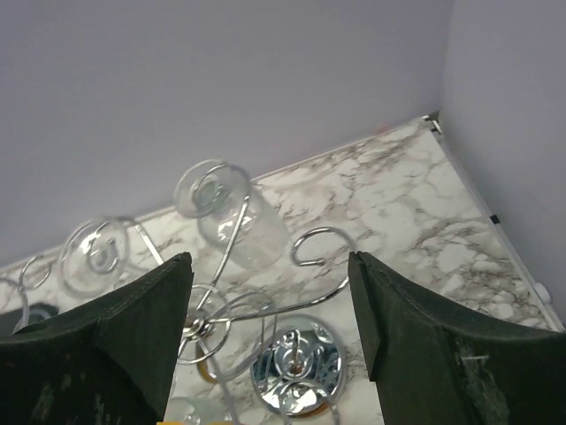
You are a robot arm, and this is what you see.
Prompt: Which of the two, point (290, 189) or point (122, 16), is further from the camera?
Response: point (290, 189)

Prompt: What distance separates point (277, 102) from point (35, 188)?
Response: 0.467 metres

Prompt: Does point (35, 188) lie beyond 1 metre of the camera? (Y/N)
Response: N

Prompt: Compare the depth of point (393, 343) and point (277, 102); which is closer to the camera?
Response: point (393, 343)

Prompt: I want to know how far point (478, 275) is from the camera.
Response: 0.510 metres

Prompt: the depth at point (93, 328)?
Response: 0.076 metres

Prompt: distance from point (93, 328) to point (290, 189)?
Response: 0.608 metres

